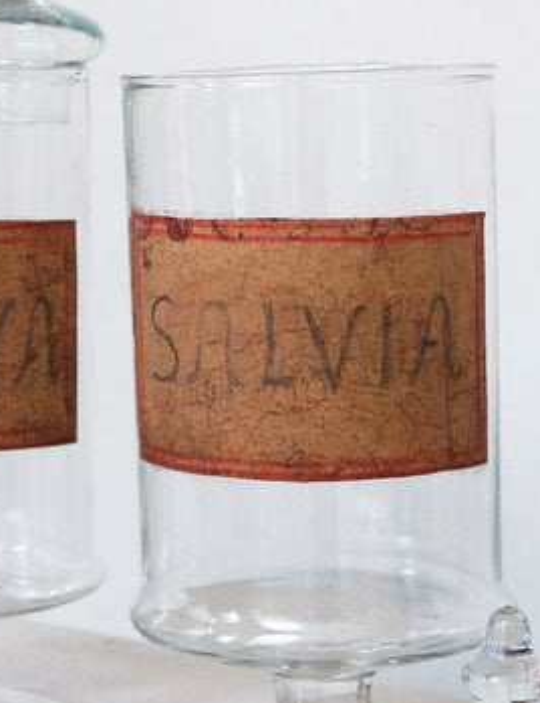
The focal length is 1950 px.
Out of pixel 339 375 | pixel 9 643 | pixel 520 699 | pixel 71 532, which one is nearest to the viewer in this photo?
pixel 520 699

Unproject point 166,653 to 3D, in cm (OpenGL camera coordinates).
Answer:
(-5, -13, -87)

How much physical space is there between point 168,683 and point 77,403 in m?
0.15

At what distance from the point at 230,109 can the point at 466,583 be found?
0.58ft

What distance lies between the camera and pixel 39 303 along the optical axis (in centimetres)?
71

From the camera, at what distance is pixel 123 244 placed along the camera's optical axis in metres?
1.03

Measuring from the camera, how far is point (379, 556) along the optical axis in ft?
2.08

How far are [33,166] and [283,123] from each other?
15 cm

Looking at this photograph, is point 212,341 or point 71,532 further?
point 71,532

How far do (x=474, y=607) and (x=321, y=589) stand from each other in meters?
0.06

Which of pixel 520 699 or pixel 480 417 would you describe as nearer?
pixel 520 699

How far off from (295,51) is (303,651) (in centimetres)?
39

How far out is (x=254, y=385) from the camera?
62 centimetres

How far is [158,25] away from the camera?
0.98m

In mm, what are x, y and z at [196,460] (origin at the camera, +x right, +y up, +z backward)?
(-24, -36, -638)

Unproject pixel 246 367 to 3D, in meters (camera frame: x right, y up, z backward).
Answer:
(-0.01, -0.01, -0.62)

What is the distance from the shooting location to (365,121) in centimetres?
62

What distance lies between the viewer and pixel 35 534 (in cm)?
75

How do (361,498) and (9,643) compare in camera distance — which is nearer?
(361,498)

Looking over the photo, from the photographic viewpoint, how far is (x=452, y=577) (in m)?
0.65

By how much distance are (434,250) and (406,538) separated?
9 cm

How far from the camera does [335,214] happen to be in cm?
63

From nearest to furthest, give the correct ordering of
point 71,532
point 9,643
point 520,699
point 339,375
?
point 520,699 < point 339,375 < point 71,532 < point 9,643
